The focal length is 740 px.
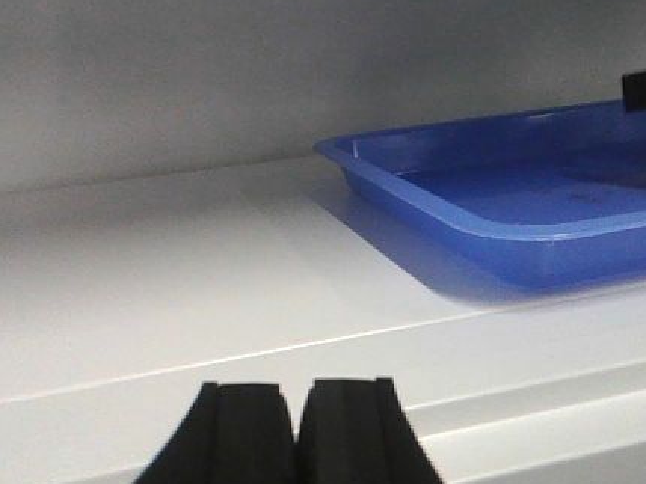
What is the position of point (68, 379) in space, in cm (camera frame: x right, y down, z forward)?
(-9.3, 5.0, 27.0)

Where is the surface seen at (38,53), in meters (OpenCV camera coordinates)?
(-0.211, -0.140, 0.548)

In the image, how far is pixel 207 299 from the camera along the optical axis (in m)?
0.330

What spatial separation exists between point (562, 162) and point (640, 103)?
0.073m

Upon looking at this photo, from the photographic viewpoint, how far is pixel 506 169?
20.12 inches

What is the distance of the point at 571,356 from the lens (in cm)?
25.8

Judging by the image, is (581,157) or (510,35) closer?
(581,157)

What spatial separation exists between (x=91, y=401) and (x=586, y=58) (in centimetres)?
56.5

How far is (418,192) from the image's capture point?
348 mm

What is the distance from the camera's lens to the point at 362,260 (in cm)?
36.1

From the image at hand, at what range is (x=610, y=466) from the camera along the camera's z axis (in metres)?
0.221

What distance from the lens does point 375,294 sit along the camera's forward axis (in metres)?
0.319

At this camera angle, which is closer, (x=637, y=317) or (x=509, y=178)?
(x=637, y=317)

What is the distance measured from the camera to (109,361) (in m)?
0.282

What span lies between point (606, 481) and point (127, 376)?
0.162m

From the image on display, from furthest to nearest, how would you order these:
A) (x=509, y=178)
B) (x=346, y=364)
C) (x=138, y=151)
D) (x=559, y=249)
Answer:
(x=138, y=151), (x=509, y=178), (x=559, y=249), (x=346, y=364)

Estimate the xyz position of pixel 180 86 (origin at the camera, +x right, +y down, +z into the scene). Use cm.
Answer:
(-11.2, -12.2, 58.2)

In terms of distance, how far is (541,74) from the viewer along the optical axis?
66.4 cm

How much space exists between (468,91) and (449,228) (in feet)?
1.165

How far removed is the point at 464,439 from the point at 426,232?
0.157 metres

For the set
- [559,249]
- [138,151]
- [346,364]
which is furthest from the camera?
[138,151]

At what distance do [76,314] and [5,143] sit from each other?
0.285 m

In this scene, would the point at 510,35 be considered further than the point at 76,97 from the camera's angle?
Yes
